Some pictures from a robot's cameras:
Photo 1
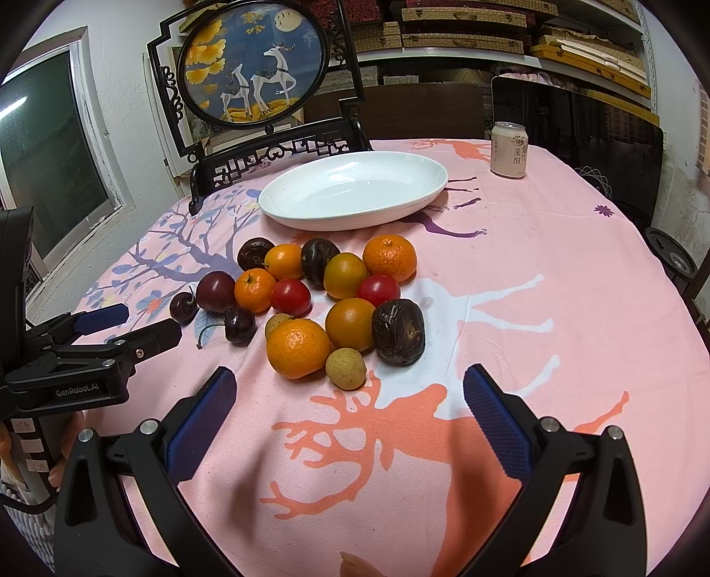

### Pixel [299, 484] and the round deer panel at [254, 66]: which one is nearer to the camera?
pixel [299, 484]

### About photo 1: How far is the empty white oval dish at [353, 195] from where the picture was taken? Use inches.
14.6

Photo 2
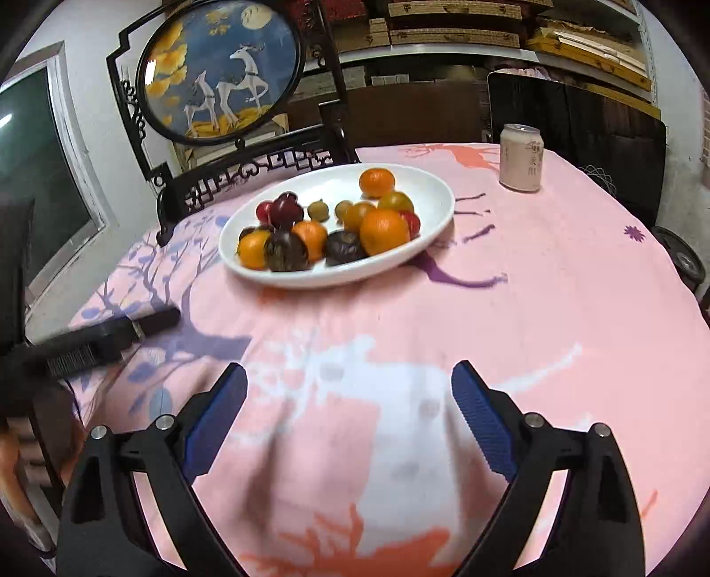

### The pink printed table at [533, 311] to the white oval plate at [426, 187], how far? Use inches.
7.6

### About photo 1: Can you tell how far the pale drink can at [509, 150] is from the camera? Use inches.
13.3

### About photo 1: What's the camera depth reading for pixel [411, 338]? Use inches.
6.5

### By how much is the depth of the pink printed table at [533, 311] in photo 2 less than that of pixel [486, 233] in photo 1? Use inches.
3.6

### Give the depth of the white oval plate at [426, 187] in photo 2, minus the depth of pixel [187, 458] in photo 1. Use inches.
9.3

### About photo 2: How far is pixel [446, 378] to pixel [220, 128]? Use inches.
19.3

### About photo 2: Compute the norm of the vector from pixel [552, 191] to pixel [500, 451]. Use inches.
15.3

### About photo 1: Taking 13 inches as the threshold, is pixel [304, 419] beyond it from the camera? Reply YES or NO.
NO

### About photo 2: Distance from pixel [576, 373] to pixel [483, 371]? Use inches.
2.7

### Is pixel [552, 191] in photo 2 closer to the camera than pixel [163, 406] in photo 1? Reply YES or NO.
NO

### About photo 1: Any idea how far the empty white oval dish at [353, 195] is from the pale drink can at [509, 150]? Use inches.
10.4

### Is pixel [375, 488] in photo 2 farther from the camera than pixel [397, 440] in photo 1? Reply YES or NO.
NO

